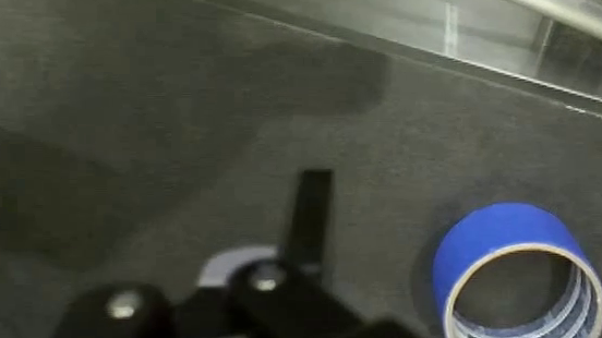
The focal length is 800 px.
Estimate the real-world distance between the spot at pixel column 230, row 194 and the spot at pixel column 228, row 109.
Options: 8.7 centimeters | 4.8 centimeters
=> 4.8 centimeters
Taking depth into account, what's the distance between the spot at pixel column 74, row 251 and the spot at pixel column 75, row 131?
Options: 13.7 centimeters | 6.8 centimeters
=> 6.8 centimeters
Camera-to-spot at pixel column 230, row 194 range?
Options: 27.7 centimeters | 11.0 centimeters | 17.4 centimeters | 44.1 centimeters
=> 44.1 centimeters
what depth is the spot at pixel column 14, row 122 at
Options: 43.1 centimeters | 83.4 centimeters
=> 43.1 centimeters
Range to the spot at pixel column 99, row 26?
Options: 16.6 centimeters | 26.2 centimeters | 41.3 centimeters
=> 41.3 centimeters
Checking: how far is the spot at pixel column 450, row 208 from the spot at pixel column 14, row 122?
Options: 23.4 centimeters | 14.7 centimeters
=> 23.4 centimeters
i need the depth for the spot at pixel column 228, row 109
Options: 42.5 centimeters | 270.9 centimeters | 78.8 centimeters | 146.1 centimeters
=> 42.5 centimeters
